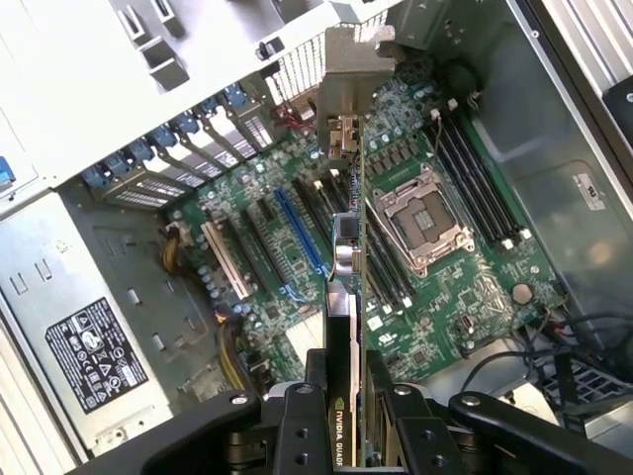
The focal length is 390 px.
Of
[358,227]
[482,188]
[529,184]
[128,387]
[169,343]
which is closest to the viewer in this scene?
[358,227]

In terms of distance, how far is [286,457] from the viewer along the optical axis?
79mm

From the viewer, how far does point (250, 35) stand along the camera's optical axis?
0.42m

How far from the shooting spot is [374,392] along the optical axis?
124 mm

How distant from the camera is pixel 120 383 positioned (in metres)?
0.26

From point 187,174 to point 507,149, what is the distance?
30.0 centimetres

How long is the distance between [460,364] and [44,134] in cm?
51.8

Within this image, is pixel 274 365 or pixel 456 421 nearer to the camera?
pixel 456 421

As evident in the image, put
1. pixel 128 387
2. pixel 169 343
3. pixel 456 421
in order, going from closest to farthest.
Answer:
pixel 456 421
pixel 128 387
pixel 169 343

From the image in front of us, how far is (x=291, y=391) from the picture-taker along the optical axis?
0.11 metres

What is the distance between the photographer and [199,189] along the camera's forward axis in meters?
0.41

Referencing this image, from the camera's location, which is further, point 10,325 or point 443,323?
point 443,323

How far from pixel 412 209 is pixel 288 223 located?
128mm

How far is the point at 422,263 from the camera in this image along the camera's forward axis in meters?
0.39

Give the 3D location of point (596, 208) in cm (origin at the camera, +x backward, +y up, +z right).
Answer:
(-28.8, 2.5, 20.9)

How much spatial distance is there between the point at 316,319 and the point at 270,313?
49mm

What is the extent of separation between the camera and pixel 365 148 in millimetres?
399

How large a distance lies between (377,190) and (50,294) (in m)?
0.29

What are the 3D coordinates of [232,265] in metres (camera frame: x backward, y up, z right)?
(-0.394, -0.024, -0.085)

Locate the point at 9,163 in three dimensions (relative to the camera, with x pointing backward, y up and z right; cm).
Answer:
(-27.0, 5.4, -21.5)

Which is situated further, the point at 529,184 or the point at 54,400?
the point at 529,184

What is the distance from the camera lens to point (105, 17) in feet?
1.41

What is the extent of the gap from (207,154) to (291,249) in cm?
12.7
